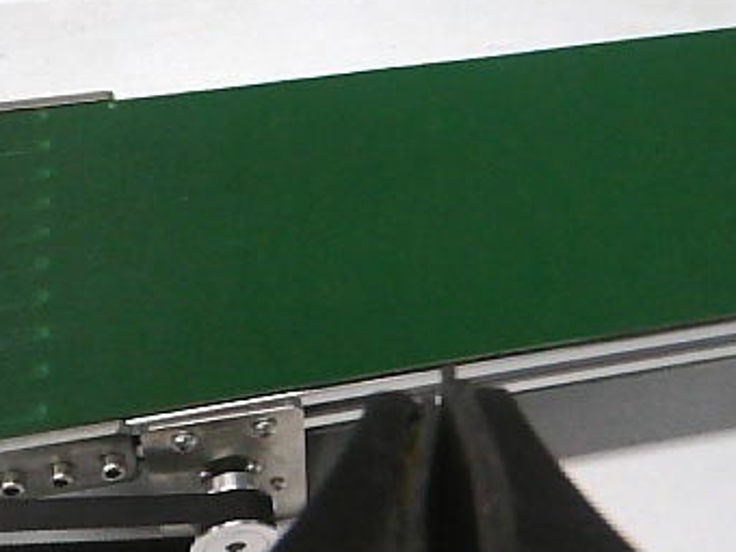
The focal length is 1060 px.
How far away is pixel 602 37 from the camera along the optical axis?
556mm

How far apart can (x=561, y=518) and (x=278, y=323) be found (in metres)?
0.263

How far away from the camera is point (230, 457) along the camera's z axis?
1.120 ft

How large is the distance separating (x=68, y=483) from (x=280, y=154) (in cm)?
14.0

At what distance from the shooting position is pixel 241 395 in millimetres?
330

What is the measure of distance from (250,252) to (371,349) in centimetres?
5.9

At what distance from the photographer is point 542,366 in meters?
0.345

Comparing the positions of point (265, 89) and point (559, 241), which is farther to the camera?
point (265, 89)

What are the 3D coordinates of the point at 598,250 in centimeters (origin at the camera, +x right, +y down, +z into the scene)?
(8.1, -0.9, 36.7)

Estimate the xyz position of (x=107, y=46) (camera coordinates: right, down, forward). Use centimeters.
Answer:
(-13.4, -11.8, 55.1)

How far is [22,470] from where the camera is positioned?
32.3 cm

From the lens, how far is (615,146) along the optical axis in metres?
0.401

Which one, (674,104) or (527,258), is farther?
(674,104)

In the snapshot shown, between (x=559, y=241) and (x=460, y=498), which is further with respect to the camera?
(x=559, y=241)

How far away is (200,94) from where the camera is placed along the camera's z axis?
422 mm

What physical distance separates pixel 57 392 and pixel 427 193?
0.469 ft

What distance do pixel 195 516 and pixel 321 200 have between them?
0.390 ft

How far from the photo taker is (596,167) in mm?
393

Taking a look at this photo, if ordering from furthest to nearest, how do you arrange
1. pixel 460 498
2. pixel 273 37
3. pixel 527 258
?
pixel 273 37, pixel 527 258, pixel 460 498

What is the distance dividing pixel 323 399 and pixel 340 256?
0.056m

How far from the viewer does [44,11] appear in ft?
1.867

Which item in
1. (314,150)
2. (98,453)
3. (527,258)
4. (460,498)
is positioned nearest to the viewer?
(460,498)

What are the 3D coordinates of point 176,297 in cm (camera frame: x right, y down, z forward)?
(-6.3, 0.7, 35.5)
